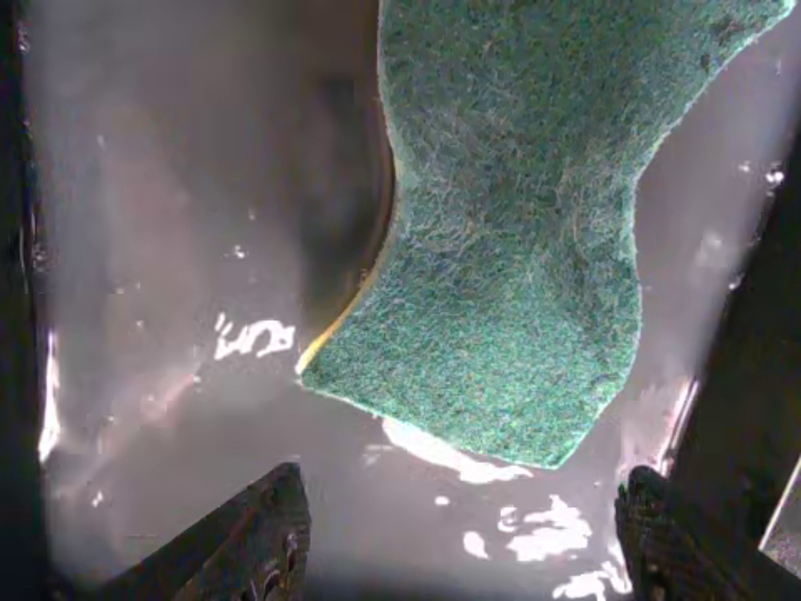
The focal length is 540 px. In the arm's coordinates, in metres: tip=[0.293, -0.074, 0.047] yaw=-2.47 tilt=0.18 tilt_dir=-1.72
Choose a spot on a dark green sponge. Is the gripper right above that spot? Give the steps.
Dark green sponge: pixel (539, 89)
Spot straight below the gripper: (441, 403)
Gap right in the picture ~ 0.018 m
Gap up in the picture ~ 0.068 m
Picture right, in the arm's axes = (cos(yaw), sin(yaw)) = (cos(-2.47), sin(-2.47)) = (-0.783, -0.622)
Picture up, in the arm's axes = (-sin(yaw), cos(yaw)) = (0.622, -0.783)
Move = gap right * picture right + gap up * picture up = 0.018 * (-0.783, -0.622) + 0.068 * (0.622, -0.783) = (0.028, -0.064) m
Goal = tip + move = (0.293, -0.074) + (0.028, -0.064) = (0.321, -0.138) m
Distance to move = sqrt(0.028**2 + (-0.064)**2) = 0.070 m
Lined up (within 0.02 m)? 0.070 >= 0.02, so no
